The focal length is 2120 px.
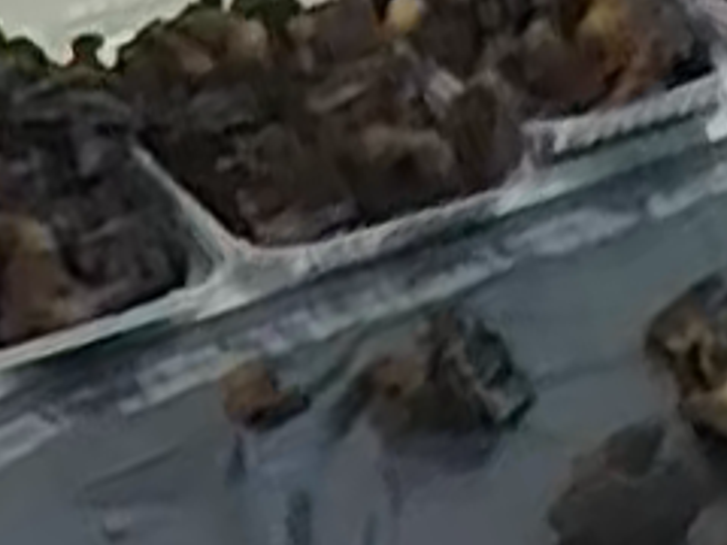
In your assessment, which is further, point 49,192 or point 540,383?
point 49,192

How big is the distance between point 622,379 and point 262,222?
0.496 feet

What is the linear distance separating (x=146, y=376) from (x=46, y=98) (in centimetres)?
15.2

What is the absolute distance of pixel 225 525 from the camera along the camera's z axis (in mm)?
673

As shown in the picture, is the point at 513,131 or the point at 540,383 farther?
the point at 513,131

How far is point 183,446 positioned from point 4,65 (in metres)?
0.225

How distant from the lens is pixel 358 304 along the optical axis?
0.779 m

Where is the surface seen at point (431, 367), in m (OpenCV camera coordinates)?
(0.023, 0.032, 0.718)

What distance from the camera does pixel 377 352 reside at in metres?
0.743

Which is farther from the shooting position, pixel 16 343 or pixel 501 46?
pixel 501 46

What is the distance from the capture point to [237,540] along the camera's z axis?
667mm

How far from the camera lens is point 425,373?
2.350 ft

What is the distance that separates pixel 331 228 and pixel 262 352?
69 millimetres

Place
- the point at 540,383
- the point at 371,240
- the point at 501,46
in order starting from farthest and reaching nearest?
1. the point at 501,46
2. the point at 371,240
3. the point at 540,383

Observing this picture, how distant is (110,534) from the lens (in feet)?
2.222

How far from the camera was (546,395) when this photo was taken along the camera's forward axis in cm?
71.3

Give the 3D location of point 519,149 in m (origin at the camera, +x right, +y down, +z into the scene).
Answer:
(0.060, -0.048, 0.830)

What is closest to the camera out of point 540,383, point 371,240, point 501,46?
point 540,383

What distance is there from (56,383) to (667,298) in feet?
0.722

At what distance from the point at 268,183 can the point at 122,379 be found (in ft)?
0.346

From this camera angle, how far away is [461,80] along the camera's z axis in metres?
0.869

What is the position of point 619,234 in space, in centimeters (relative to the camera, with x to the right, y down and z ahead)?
(9.7, -1.5, 82.0)

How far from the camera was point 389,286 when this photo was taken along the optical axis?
0.790 metres
